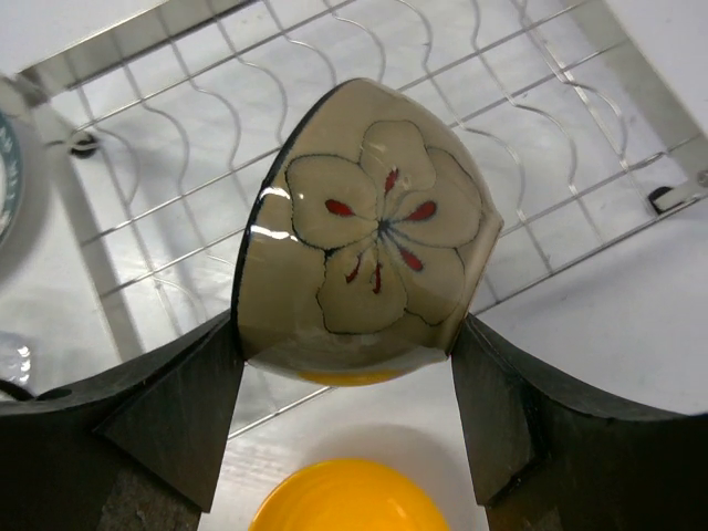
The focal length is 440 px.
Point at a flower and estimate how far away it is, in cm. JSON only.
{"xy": [389, 216], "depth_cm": 11.3}
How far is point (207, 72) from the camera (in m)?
0.361
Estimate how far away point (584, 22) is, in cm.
34.7
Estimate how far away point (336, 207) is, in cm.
11.0
